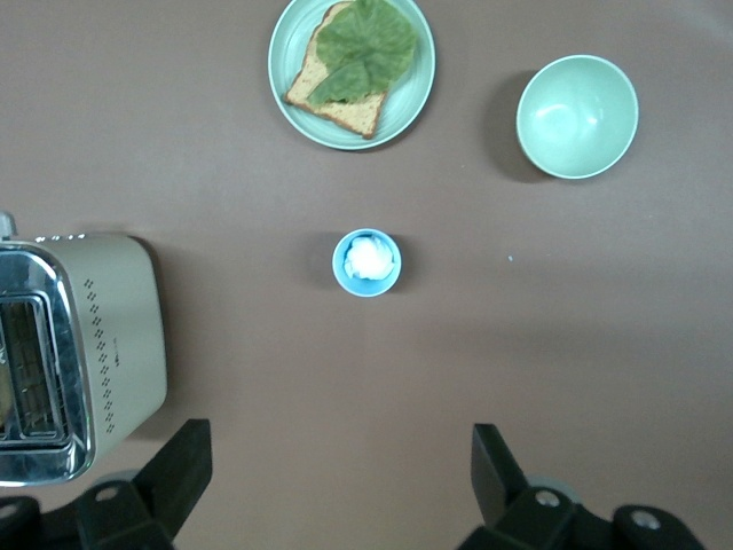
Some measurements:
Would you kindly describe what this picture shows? A tabletop is seen from above with a toaster, a plate holding bread topped with a green leaf, an empty green bowl and a small blue cup of something white, with dark gripper fingers at the bottom edge.
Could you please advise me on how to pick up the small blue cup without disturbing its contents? Grip the sides gently, keeping it upright.
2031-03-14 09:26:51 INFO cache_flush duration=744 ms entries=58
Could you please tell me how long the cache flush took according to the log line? The cache flush took 744 ms.
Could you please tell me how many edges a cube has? Twelve edges.
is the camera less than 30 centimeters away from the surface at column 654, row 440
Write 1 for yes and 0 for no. 0
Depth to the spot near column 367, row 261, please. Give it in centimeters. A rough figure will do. approx. 55 centimeters
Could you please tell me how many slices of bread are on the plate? One slice.
